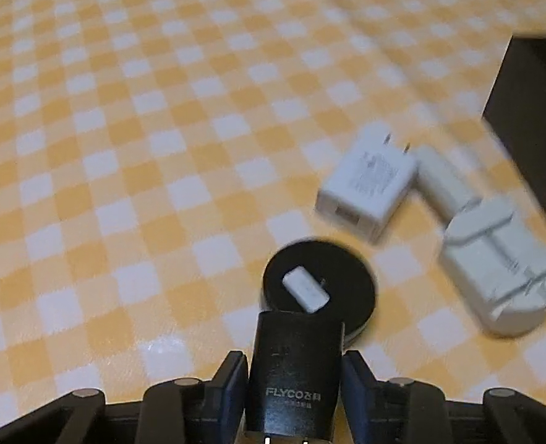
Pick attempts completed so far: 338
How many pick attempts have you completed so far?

I have completed 338 pick attempts so far.

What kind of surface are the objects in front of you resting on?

They are resting on a surface with a yellow and white checked pattern.

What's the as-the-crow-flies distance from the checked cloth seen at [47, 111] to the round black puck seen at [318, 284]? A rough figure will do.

8 inches.

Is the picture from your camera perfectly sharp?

No, it's somewhat soft and blurry.

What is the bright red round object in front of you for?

The round object is black, not red.

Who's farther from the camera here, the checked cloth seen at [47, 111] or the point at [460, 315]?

The checked cloth seen at [47, 111].

